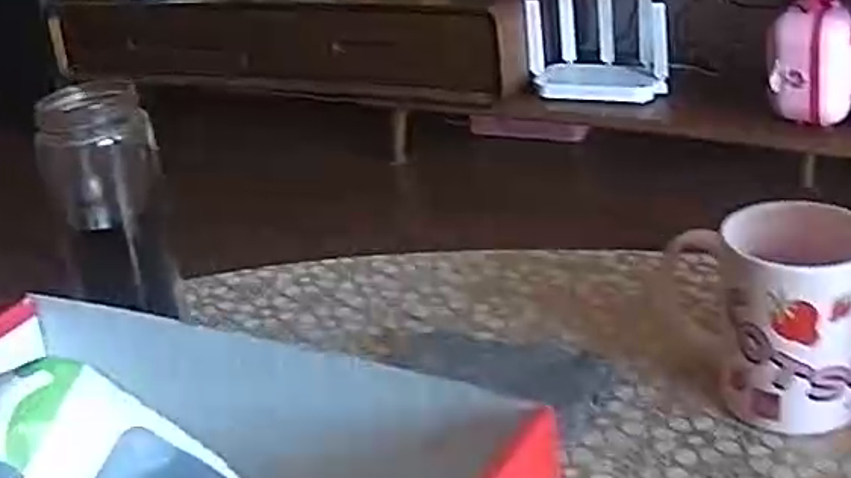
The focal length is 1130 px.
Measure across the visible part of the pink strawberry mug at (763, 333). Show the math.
Actual size ≈ 11.5 cm
Edge pixels: (754, 425), (777, 202)
Size in pixels = sqrt((777 - 754)^2 + (425 - 202)^2) = 224 px
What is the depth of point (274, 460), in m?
0.481
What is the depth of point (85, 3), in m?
2.369
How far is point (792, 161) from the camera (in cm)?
201.6
